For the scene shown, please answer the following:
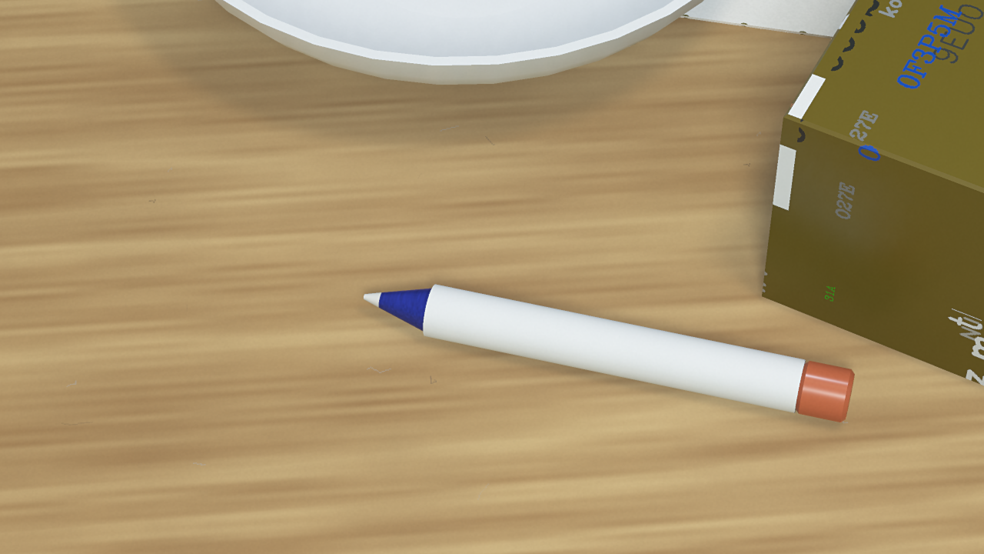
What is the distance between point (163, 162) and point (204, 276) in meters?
0.042

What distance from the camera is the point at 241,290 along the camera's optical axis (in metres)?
0.679

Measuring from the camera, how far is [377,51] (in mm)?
671

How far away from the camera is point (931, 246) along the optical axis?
0.628 metres

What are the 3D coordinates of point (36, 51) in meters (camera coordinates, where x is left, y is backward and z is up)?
(0.128, -0.733, 0.063)

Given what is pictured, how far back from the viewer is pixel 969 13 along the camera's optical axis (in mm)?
640

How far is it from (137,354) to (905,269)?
0.642ft

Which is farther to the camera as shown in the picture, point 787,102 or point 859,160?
point 787,102

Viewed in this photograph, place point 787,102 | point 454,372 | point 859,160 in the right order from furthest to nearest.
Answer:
point 787,102
point 454,372
point 859,160

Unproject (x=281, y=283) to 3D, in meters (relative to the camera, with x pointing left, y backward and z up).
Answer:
(0.055, -0.681, -0.002)

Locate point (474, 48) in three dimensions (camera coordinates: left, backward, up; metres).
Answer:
(0.005, -0.725, 0.064)

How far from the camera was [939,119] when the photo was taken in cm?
61.8

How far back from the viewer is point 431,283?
680mm

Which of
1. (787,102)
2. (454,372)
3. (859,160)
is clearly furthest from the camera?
(787,102)

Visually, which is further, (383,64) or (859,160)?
(383,64)

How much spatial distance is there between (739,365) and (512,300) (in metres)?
0.060

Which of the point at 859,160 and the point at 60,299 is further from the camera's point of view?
the point at 60,299

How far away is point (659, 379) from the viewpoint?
65.2cm

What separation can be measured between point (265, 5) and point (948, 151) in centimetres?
20.6

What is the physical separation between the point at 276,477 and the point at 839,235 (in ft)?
0.497

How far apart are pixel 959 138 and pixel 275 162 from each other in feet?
0.631

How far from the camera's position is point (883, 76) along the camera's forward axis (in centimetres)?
62.7

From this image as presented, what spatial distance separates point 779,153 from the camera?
2.068 feet
